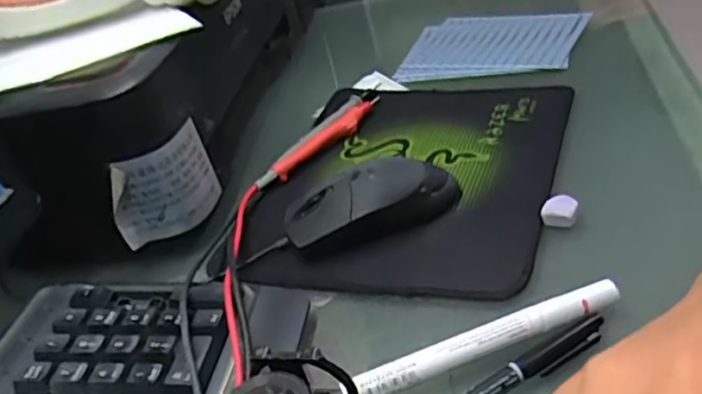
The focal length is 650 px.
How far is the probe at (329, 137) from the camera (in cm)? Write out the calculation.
Edges: (275, 175), (377, 100)
Actual size ≈ 10.0 cm
Apparent size = √((377 - 275)² + (175 - 100)²) = 127 px
Depth = focal length · actual size / apparent size = 650 · 10.0 / 127 = 51.2 cm
